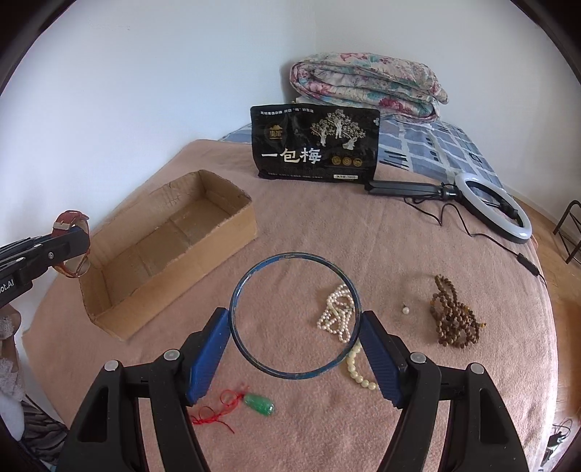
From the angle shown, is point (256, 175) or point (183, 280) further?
point (256, 175)

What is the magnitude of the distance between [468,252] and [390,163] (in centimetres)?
31.8

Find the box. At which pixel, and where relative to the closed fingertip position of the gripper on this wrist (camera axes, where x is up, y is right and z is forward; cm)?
[225,232], offset (6.0, -8.2, 13.0)

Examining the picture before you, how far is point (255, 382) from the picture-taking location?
0.191 meters

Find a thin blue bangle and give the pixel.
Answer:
(251, 276)

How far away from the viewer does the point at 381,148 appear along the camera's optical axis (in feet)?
1.905

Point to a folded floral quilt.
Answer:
(367, 84)

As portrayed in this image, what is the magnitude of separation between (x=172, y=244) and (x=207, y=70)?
0.594m

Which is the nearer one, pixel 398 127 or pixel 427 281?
pixel 427 281

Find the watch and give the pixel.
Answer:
(69, 222)

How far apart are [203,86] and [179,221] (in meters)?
0.504

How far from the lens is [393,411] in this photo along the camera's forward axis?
162 mm

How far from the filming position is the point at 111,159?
0.360 meters

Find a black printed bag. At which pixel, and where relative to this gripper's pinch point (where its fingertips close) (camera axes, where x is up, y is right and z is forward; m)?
(316, 145), offset (0.233, 0.042, 0.249)

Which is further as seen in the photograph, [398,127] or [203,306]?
[398,127]

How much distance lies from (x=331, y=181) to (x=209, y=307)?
319mm

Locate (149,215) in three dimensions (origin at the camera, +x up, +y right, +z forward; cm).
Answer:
(6.2, -24.5, 32.2)

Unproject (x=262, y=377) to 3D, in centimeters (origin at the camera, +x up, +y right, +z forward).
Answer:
(-12.4, -3.0, 19.5)

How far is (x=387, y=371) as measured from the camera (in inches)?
2.89

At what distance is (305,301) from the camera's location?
0.252m

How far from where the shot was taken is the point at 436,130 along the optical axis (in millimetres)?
819

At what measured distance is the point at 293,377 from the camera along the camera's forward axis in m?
0.101
